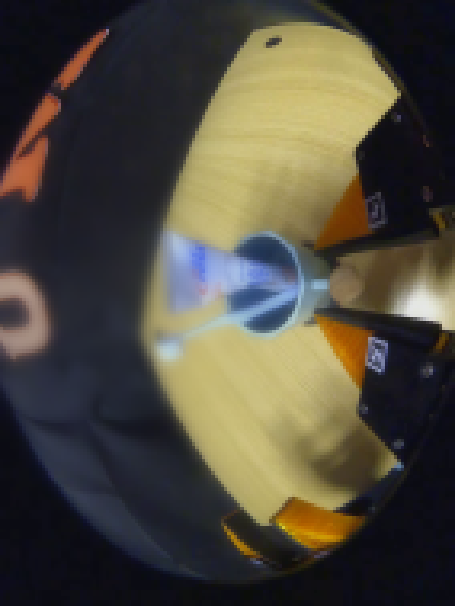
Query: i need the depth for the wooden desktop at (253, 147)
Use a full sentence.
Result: Seen from the camera, the wooden desktop at (253, 147) lies at a depth of 220 mm.
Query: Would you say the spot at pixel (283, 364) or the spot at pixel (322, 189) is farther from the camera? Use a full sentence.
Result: Measured from the camera, the farther of the spot at pixel (283, 364) and the spot at pixel (322, 189) is the spot at pixel (283, 364).
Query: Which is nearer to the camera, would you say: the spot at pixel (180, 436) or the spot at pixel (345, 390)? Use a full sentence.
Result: In this photo, of the spot at pixel (180, 436) and the spot at pixel (345, 390), the one closer to the camera is the spot at pixel (345, 390).
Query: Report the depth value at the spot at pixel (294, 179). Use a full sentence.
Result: The z-distance from the camera to the spot at pixel (294, 179) is 188 mm.
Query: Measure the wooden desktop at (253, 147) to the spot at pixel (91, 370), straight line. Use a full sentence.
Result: The distance of the wooden desktop at (253, 147) from the spot at pixel (91, 370) is about 715 mm.
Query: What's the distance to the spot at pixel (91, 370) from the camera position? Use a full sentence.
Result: Measured from the camera, the spot at pixel (91, 370) is 464 mm away.
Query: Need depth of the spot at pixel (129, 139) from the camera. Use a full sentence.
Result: In camera coordinates, the spot at pixel (129, 139) has a depth of 235 mm.
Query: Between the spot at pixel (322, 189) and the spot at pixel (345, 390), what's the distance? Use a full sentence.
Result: Measured point to point, the spot at pixel (322, 189) and the spot at pixel (345, 390) are 214 mm apart.
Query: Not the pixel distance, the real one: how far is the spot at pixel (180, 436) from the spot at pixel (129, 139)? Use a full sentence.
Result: The 3D distance between the spot at pixel (180, 436) and the spot at pixel (129, 139) comes to 866 mm.
